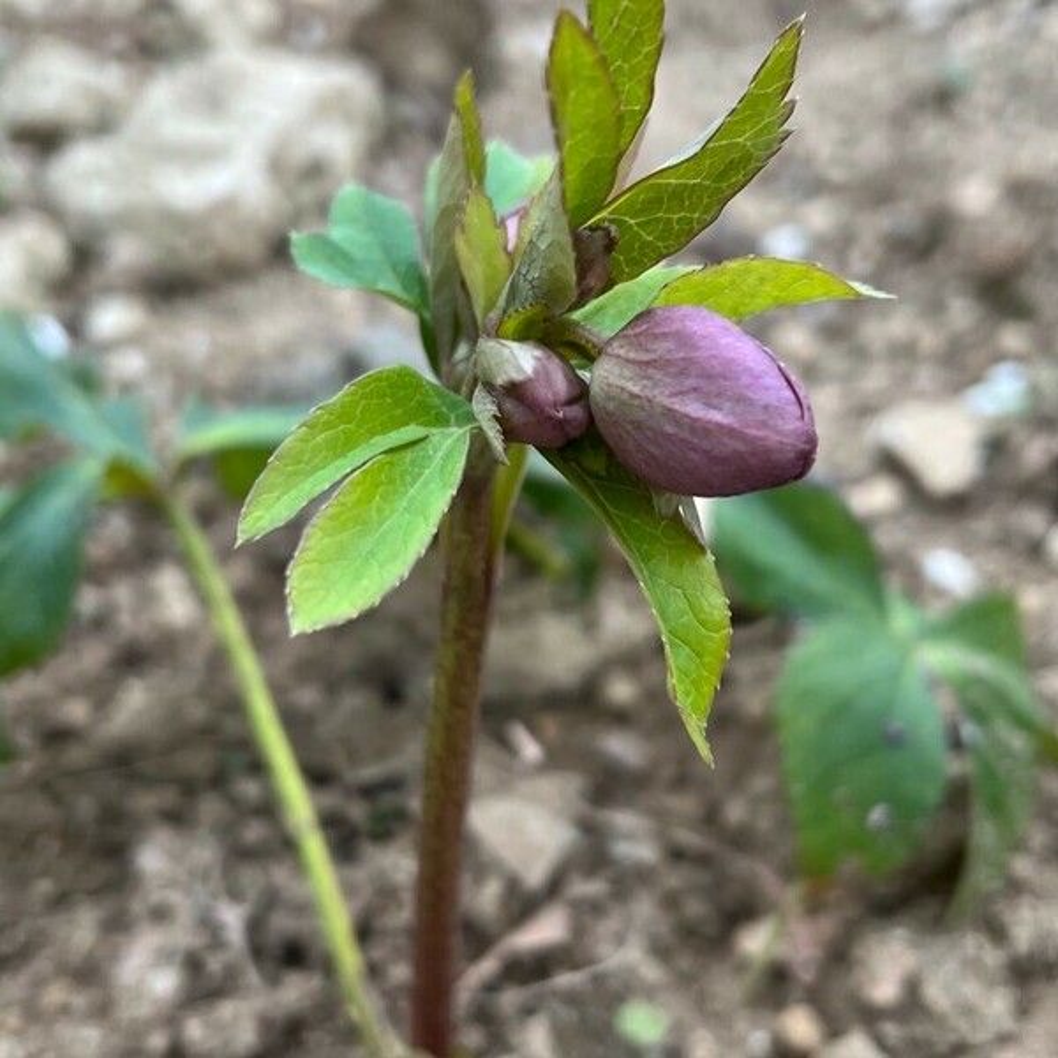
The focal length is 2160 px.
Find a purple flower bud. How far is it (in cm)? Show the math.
Location: (700, 406)
Edges: (600, 357), (813, 461)
Size in the image = sqrt((813 - 600)**2 + (461 - 357)**2) = 237 px
True size ~ 2.9 cm
Depth = focal length * true size / size in the image = 2160 * 2.9 / 237 = 26.4 cm
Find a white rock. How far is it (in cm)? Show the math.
Location: (219, 163)
Edges: (71, 226), (378, 92)
Size in the image = sqrt((378 - 71)**2 + (226 - 92)**2) = 335 px
True size ~ 9.7 cm
Depth = focal length * true size / size in the image = 2160 * 9.7 / 335 = 62.5 cm
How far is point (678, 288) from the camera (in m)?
0.282
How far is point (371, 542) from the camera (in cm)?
27.4
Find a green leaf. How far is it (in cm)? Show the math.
Location: (660, 575)
Edges: (589, 434), (709, 759)
Size in the image = sqrt((709 - 589)**2 + (759 - 434)**2) = 346 px
True size ~ 4.4 cm
Depth = focal length * true size / size in the image = 2160 * 4.4 / 346 = 27.5 cm
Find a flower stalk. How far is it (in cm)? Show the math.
Location: (454, 752)
Edges: (427, 1048), (480, 439)
Size in the image = sqrt((480 - 427)**2 + (1048 - 439)**2) = 611 px
True size ~ 9.2 cm
Depth = focal length * true size / size in the image = 2160 * 9.2 / 611 = 32.5 cm
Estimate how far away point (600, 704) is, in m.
0.468
